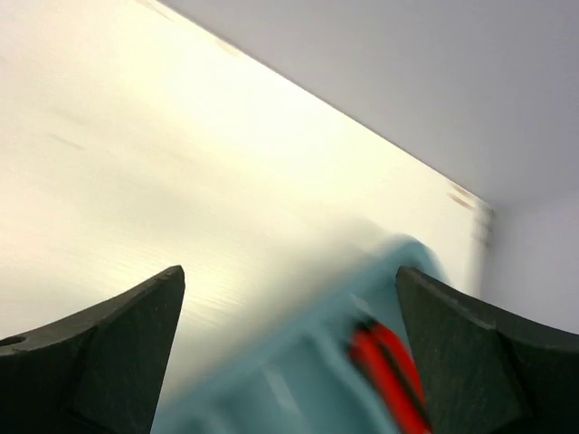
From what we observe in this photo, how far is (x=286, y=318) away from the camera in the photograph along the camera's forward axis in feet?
1.286

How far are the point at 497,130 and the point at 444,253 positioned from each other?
0.171 m

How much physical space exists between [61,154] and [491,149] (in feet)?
1.668

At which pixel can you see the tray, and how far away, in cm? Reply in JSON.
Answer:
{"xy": [289, 390], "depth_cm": 35.9}

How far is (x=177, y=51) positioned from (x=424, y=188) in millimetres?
379

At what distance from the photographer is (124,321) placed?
0.315ft

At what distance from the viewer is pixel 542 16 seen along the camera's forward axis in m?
0.311

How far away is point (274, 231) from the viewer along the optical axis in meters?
0.416

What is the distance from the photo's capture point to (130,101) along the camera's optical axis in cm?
40.2

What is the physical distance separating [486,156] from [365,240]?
20.3 cm

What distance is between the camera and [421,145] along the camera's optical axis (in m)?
0.500

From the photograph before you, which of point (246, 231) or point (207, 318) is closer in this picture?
point (207, 318)

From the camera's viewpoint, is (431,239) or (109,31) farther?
(431,239)

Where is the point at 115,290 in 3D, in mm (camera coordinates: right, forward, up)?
(-174, 345, -70)

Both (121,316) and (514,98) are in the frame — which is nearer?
(121,316)

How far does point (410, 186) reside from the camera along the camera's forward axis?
0.503 m

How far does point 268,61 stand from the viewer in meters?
0.469

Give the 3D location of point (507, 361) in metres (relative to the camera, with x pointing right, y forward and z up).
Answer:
(0.044, 0.073, -0.029)
